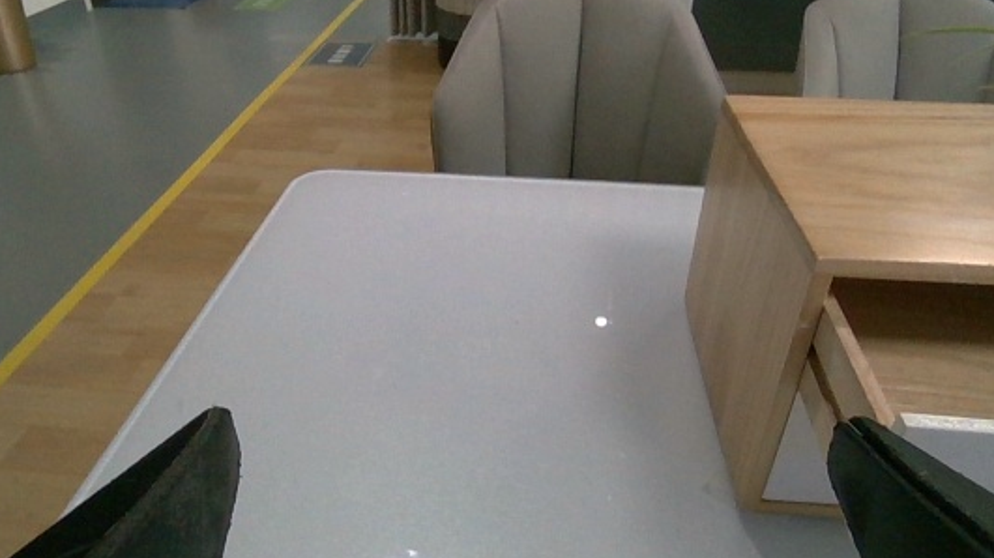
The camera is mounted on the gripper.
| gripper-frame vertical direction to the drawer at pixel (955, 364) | down |
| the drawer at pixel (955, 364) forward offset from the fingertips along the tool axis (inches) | 10.7 |
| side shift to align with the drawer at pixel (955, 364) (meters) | right by 0.279 |
